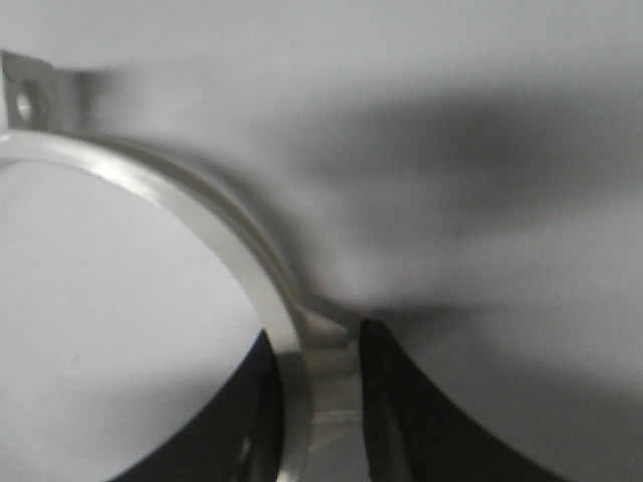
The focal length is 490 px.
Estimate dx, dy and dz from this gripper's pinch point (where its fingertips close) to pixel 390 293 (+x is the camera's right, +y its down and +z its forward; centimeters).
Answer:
(1.5, -1.6, 0.6)

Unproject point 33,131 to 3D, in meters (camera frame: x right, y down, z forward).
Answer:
(-0.058, -0.020, 0.101)

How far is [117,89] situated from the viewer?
4.88 inches

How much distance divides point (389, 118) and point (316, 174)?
2.2 centimetres

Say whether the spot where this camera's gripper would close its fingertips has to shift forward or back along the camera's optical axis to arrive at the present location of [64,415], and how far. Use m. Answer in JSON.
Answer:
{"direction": "forward", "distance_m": 0.020}

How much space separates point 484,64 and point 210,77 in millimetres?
65

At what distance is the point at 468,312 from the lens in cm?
12.1

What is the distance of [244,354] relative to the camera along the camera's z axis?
5.11 inches

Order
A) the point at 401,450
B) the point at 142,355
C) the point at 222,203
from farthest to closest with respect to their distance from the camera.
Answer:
the point at 142,355
the point at 222,203
the point at 401,450

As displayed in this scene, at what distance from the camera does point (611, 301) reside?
117 mm

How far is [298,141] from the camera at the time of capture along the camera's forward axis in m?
0.122

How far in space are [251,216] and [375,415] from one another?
5.7 centimetres

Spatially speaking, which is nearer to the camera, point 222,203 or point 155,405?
point 222,203

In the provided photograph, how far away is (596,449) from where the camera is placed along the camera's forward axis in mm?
121

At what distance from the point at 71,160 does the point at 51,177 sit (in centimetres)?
3.4

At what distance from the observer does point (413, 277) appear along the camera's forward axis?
4.80 inches

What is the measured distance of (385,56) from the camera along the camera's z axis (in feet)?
0.387

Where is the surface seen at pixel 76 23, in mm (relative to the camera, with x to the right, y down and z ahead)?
(-60, -51, 124)

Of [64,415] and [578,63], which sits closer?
[578,63]

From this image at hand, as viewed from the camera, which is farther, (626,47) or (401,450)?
(626,47)

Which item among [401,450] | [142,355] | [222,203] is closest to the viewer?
[401,450]

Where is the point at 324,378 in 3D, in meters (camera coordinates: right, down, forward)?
(0.001, 0.033, 0.110)

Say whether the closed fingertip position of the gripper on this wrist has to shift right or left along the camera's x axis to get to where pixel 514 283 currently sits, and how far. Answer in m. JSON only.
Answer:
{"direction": "right", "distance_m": 0.044}

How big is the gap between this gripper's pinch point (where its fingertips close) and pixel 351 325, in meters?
0.012

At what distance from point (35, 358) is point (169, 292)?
0.139ft

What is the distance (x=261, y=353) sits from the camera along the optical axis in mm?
98

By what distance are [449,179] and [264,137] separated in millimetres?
46
